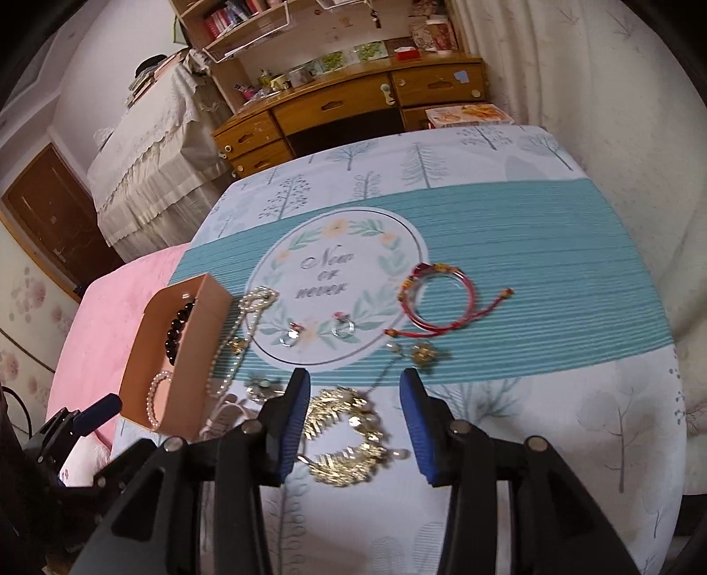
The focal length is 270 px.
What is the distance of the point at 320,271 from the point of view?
0.275 metres

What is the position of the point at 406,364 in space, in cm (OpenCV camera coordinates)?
(3.8, 4.4, 19.2)

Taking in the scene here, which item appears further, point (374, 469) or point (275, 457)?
point (374, 469)

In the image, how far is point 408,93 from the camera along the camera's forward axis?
0.745 metres

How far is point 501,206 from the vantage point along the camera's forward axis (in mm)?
245

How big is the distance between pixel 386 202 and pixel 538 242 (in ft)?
0.583

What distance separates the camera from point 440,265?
0.726ft

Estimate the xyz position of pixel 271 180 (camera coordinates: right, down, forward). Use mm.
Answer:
(-157, -235, 457)

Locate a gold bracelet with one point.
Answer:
[347,436]

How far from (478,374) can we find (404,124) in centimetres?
101.9

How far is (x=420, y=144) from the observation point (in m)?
0.367

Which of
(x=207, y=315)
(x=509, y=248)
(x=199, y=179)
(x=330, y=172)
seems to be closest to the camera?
(x=509, y=248)

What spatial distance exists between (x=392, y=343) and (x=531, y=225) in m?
0.184

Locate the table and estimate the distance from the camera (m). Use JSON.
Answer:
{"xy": [553, 266], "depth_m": 0.190}

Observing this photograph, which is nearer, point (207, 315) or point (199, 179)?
point (207, 315)

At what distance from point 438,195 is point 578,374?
237mm

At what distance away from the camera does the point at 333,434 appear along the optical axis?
180 mm

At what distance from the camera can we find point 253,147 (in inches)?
39.88

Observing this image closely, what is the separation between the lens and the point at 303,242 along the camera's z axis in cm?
31.2
